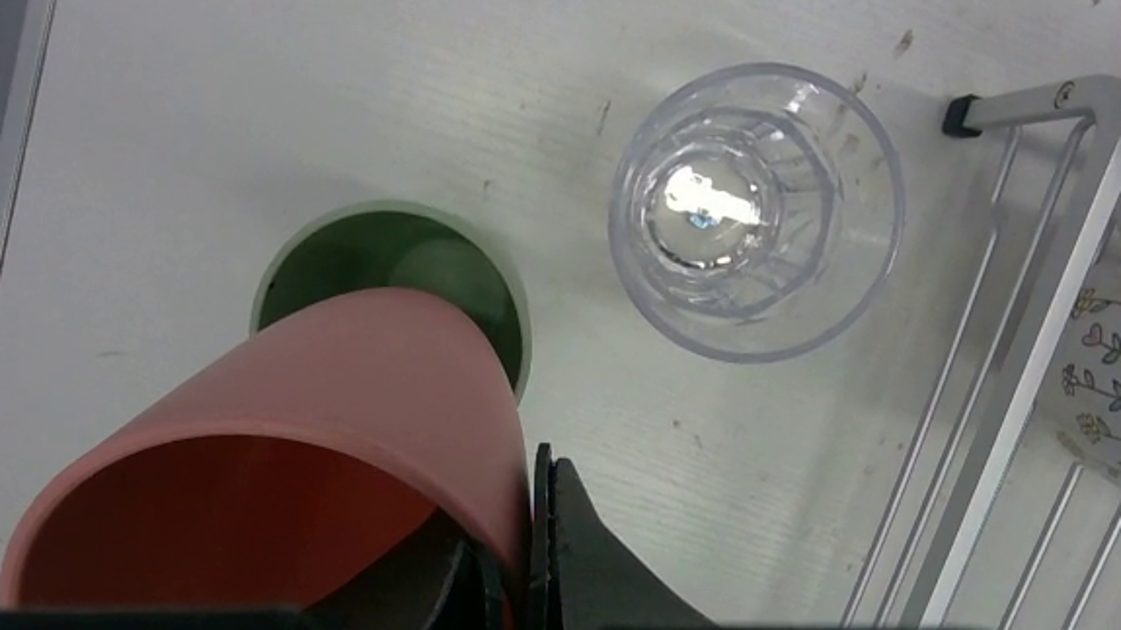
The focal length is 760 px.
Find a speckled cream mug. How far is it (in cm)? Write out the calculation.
Pixel: (1104, 398)
Endpoints: (1105, 264), (1105, 471)
Span in the image = 471 - 264 = 207 px
True span ≈ 6.6 cm
Distance = focal length × true span / span in the image = 760 × 6.6 / 207 = 24.2 cm
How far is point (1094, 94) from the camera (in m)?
0.210
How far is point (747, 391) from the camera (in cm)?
31.3
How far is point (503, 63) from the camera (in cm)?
28.5
